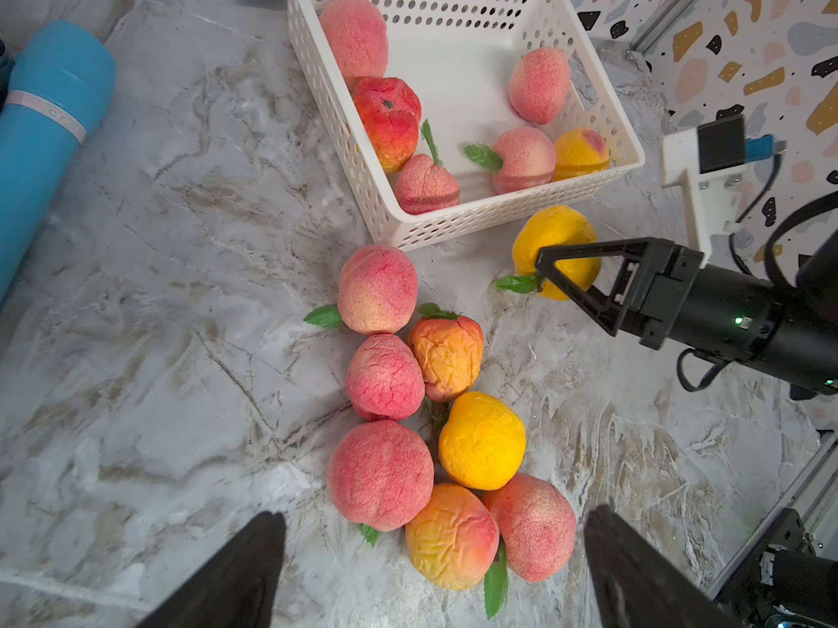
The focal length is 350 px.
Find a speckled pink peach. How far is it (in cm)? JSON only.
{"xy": [383, 376], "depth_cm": 24.6}
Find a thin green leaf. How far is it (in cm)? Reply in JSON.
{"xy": [481, 153], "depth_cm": 39.0}
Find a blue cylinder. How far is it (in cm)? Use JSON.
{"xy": [62, 81], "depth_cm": 22.9}
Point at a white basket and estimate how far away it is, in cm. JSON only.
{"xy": [456, 42], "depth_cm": 44.3}
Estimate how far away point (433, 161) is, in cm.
32.2
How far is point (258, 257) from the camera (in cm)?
29.1
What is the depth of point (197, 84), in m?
0.305
